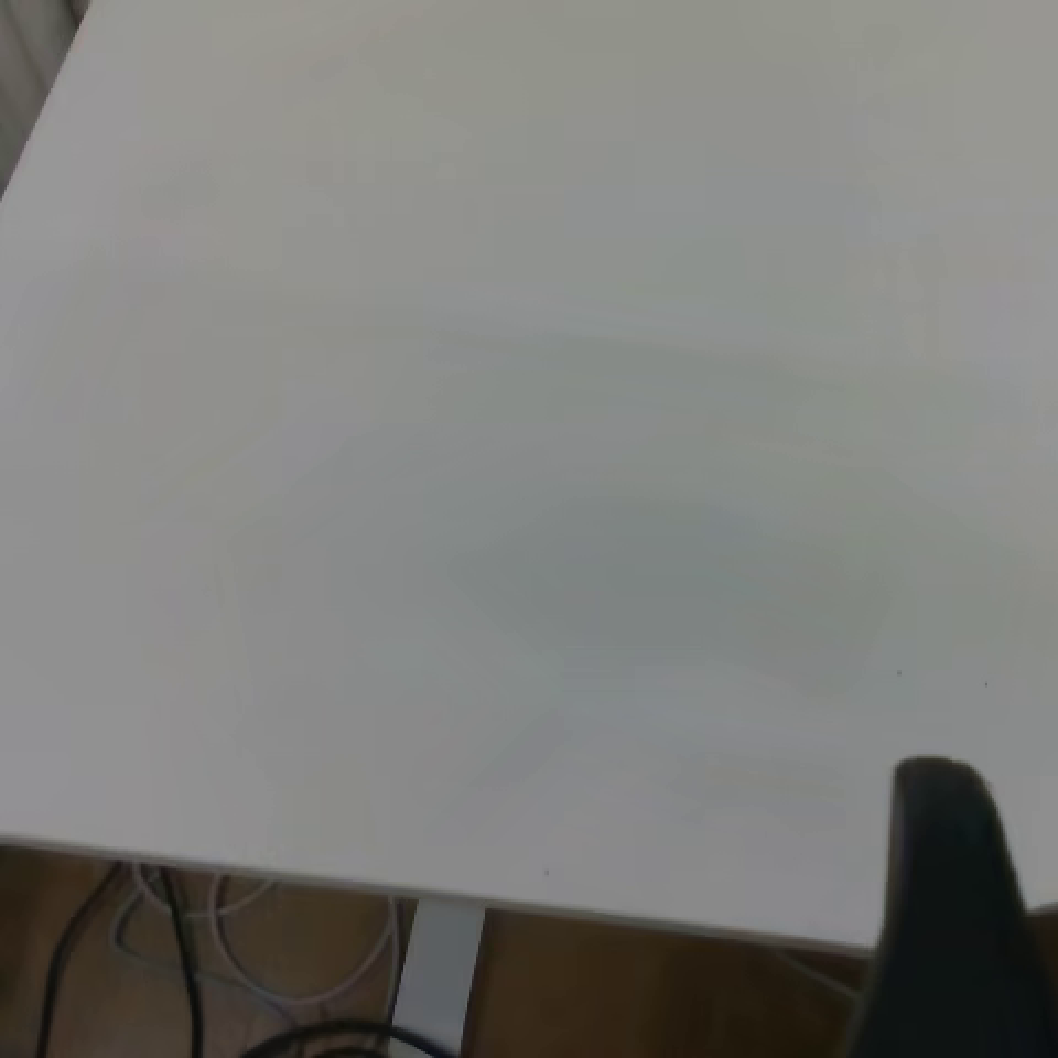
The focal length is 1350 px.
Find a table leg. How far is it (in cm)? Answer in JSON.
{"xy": [441, 970], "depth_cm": 125.9}
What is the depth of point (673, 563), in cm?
49.7
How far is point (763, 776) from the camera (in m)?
0.463
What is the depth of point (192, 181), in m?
0.563
